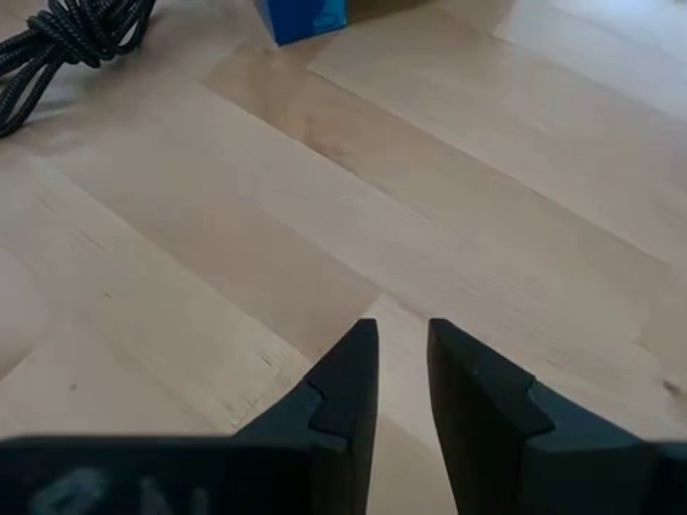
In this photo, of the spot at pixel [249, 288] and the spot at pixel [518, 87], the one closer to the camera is the spot at pixel [249, 288].
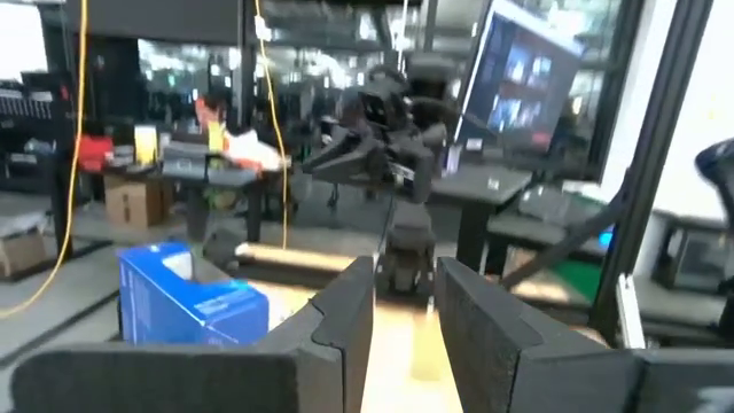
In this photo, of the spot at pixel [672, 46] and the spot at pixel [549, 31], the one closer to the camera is the spot at pixel [672, 46].
